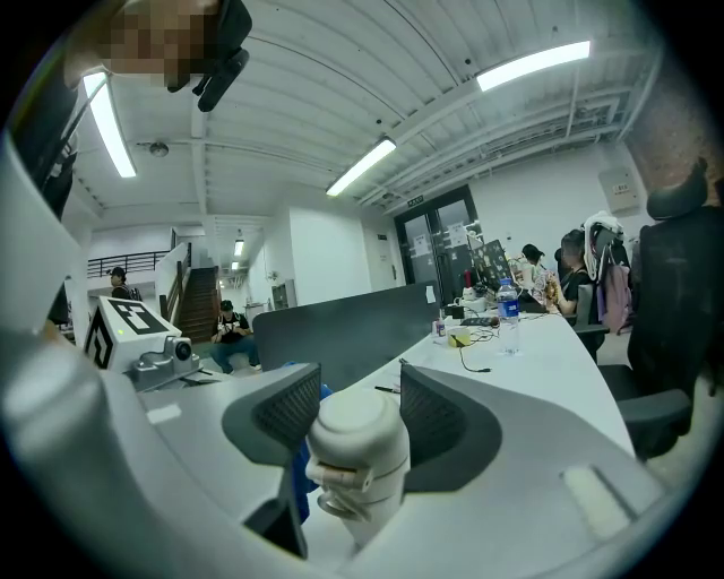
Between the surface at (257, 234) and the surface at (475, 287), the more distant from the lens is the surface at (257, 234).
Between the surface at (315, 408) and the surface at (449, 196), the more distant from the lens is the surface at (449, 196).
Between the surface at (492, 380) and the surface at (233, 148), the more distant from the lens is the surface at (233, 148).
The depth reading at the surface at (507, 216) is 238 centimetres.
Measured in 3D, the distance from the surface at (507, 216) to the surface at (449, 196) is 126 centimetres.
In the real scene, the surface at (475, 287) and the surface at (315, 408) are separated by 127 centimetres, point to point.
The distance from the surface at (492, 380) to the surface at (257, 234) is 504 centimetres.
